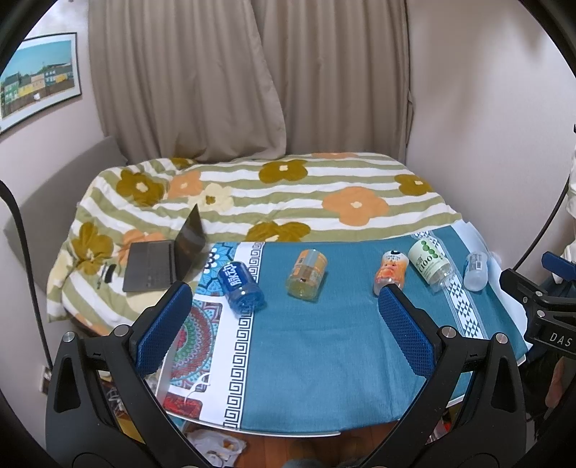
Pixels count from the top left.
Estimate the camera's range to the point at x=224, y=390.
0.261 m.

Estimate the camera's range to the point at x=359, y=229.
0.813 m.

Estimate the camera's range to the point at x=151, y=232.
0.883 m.

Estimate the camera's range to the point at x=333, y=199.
0.965 m.

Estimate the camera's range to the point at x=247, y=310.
0.374 m.

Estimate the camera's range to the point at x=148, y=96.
1.107 m.

